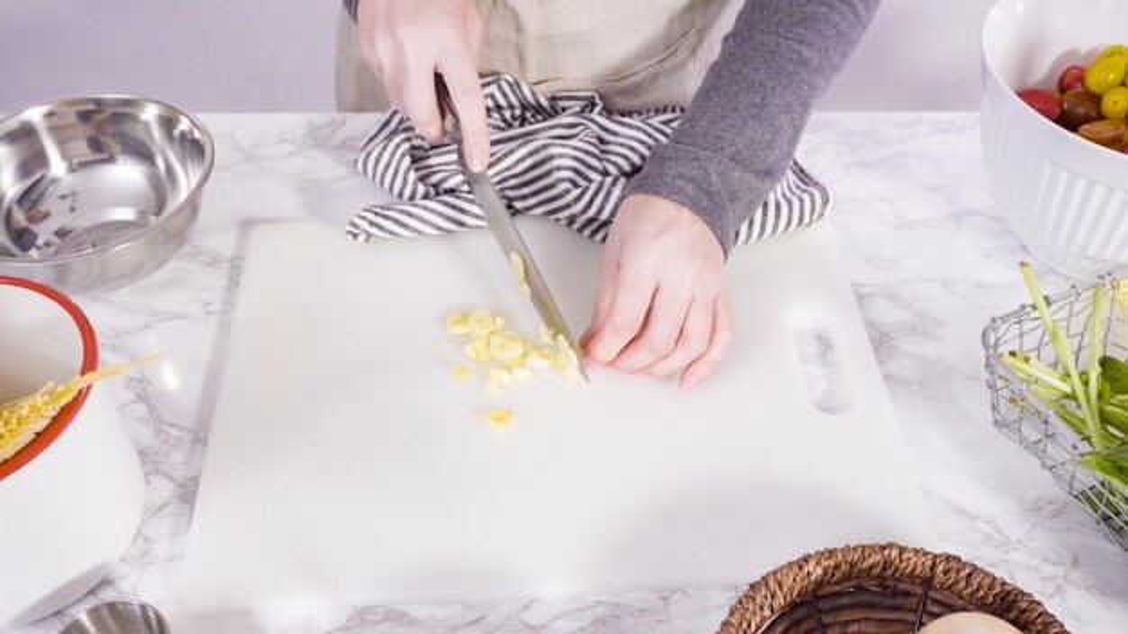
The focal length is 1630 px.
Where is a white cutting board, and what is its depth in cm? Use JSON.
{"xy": [575, 451], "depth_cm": 110.8}
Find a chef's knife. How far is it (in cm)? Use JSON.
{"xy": [503, 226], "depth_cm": 117.6}
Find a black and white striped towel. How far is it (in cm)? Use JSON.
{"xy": [545, 170], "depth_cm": 124.8}
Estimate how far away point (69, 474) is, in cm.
97.5
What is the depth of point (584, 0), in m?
1.302
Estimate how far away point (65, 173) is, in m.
1.256
